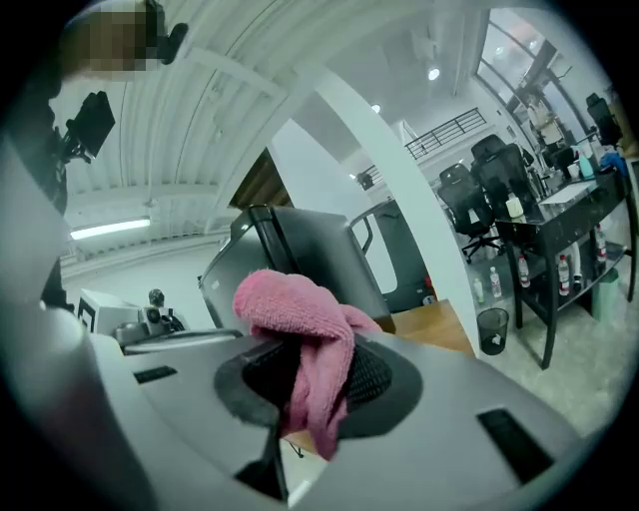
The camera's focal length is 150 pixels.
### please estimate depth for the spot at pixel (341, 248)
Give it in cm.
Estimated at 41.2 cm.

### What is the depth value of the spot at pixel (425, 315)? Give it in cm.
Somewhere near 50.5 cm.

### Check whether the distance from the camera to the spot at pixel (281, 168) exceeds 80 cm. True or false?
true

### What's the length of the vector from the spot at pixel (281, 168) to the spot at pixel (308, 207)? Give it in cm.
That's roughly 57.7 cm.

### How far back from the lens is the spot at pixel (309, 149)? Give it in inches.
Estimated at 94.4 in.

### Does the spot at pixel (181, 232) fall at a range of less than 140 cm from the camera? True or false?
false

